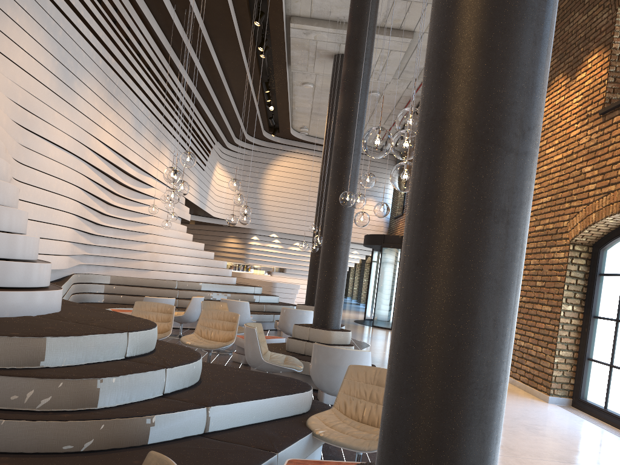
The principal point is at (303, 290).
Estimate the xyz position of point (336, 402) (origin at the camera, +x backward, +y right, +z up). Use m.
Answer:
(-3.93, 0.24, -0.82)

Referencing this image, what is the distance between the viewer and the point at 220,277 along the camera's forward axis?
12353mm

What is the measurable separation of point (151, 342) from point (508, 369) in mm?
2590

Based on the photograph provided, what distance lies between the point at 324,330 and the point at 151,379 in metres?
3.76

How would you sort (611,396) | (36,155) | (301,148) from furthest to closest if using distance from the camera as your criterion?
(301,148) → (611,396) → (36,155)

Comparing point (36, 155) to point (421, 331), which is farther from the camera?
point (36, 155)

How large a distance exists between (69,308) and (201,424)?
1.72 m

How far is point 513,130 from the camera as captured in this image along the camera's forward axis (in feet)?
4.97

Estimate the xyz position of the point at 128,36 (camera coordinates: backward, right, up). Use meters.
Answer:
(-8.21, -2.69, 3.91)

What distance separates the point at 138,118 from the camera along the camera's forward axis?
350 inches

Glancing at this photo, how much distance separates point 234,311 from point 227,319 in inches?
95.8

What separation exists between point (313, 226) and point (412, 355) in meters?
8.45

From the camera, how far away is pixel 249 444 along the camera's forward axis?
3.12 meters

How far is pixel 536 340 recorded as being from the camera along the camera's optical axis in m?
7.89

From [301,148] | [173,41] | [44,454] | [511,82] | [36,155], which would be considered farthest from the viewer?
[301,148]

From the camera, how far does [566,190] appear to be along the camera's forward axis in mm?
7529

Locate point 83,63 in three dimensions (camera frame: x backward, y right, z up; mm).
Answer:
(-6562, -2711, 2790)

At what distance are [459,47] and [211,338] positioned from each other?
5.91 meters

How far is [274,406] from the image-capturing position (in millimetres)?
3607

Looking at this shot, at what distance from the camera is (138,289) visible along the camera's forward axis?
10.5m

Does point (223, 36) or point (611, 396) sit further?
point (223, 36)

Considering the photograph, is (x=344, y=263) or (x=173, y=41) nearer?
(x=344, y=263)

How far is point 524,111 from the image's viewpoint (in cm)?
152
